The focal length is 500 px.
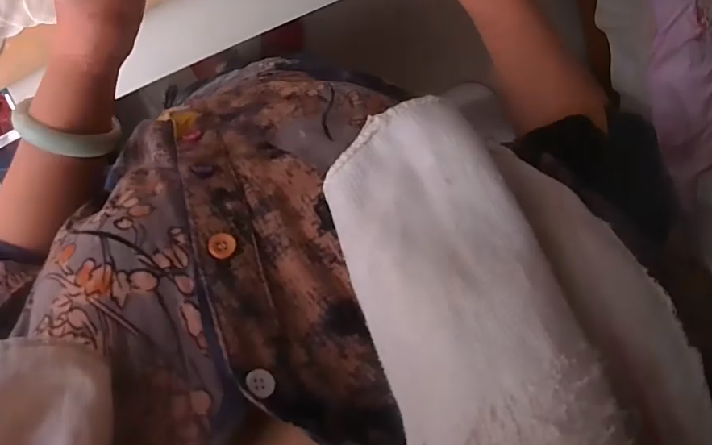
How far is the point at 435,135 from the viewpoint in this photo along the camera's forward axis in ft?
0.58

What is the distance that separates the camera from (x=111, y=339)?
0.616 feet

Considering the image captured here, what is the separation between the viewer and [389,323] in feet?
0.51

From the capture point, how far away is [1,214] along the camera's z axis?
0.865 ft

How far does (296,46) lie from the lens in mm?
1161

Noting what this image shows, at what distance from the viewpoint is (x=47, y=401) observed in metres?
0.15

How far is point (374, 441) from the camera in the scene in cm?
15.8

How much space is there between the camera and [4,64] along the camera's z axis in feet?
1.31

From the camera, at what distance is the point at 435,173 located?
0.570 feet
